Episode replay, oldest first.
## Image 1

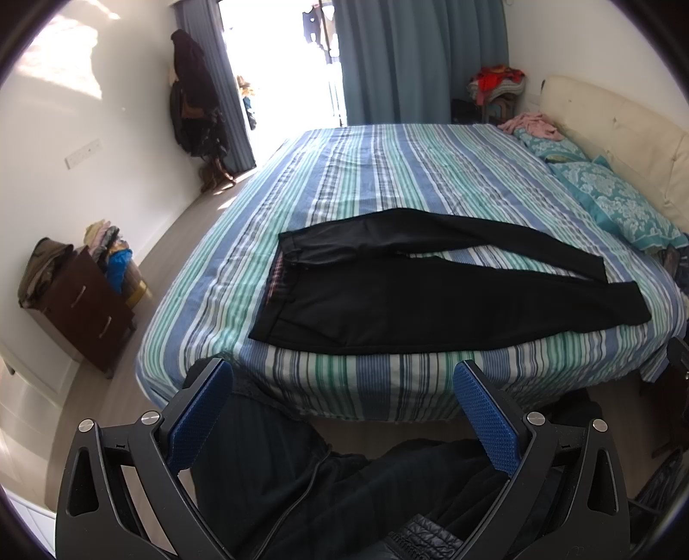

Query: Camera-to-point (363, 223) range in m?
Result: 0.68
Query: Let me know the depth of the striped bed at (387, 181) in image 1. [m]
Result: 0.92
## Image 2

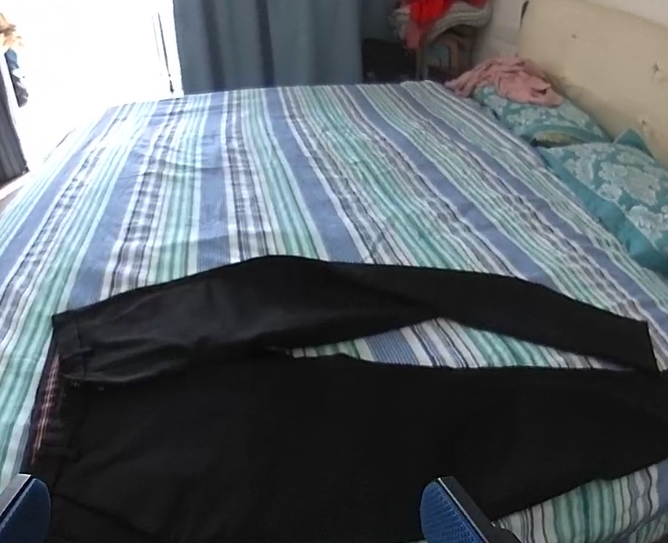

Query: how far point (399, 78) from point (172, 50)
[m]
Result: 1.58
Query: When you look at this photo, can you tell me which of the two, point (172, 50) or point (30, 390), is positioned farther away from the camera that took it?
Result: point (172, 50)
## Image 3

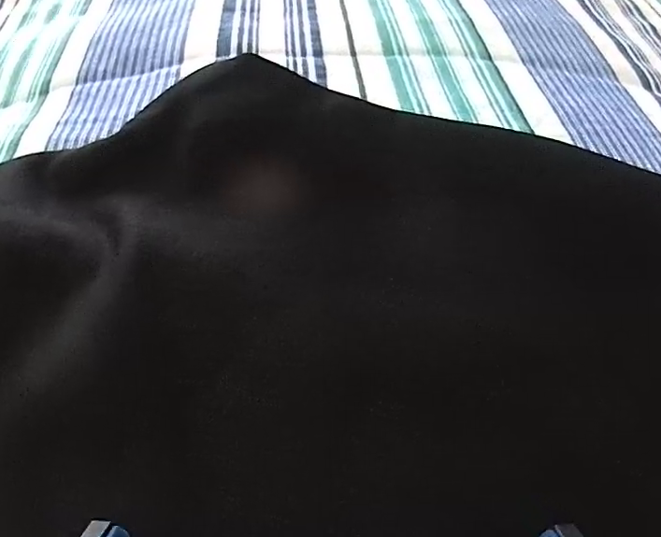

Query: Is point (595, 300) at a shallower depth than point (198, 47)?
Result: yep
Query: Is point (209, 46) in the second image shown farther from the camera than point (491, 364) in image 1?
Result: yep
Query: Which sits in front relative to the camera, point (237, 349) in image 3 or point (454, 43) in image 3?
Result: point (237, 349) in image 3
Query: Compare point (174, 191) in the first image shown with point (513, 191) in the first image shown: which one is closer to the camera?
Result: point (513, 191) in the first image shown
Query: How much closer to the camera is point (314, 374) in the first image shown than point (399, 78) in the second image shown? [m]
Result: 2.30
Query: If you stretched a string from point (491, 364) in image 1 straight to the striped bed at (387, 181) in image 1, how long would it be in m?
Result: 0.76
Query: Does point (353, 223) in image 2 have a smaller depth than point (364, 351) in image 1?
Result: nope
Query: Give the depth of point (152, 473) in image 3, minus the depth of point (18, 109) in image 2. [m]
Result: -2.24
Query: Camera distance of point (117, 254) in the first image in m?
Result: 1.12
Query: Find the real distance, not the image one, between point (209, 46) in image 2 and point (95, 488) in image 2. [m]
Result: 2.80
